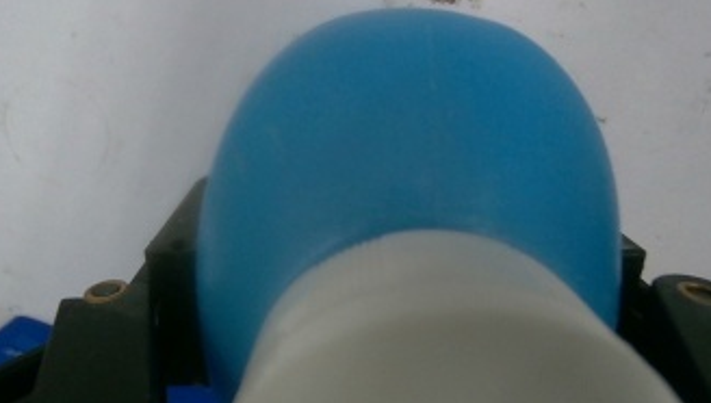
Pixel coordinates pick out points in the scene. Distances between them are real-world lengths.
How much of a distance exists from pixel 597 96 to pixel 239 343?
190mm

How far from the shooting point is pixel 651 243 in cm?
23.0

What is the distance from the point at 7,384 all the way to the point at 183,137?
14.9cm

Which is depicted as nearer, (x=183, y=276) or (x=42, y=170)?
(x=183, y=276)

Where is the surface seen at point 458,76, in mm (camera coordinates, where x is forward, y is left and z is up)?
(88, -19, 23)

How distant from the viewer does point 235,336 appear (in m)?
0.087

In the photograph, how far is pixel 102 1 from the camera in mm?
192

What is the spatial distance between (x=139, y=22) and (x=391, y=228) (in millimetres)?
173

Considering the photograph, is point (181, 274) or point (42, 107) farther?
point (42, 107)

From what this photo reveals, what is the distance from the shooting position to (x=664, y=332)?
0.276 ft

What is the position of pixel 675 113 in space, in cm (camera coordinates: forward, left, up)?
(21.2, -13.9, 3.9)

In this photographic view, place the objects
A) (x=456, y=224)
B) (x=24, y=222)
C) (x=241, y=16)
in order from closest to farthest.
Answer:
1. (x=456, y=224)
2. (x=241, y=16)
3. (x=24, y=222)

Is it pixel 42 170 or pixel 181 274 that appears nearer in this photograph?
pixel 181 274

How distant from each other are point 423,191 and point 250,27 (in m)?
0.149

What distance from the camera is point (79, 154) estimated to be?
21.3 centimetres

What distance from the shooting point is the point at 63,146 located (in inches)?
8.32

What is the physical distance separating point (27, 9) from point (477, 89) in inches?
8.11

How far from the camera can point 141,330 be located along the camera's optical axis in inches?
2.96

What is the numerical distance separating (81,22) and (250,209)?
16.7cm

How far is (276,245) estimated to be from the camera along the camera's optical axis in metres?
0.084

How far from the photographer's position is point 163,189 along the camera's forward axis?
21.8 centimetres

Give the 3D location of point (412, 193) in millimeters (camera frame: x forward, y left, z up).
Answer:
(81, -10, 1)

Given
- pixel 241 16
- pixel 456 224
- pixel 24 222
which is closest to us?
pixel 456 224
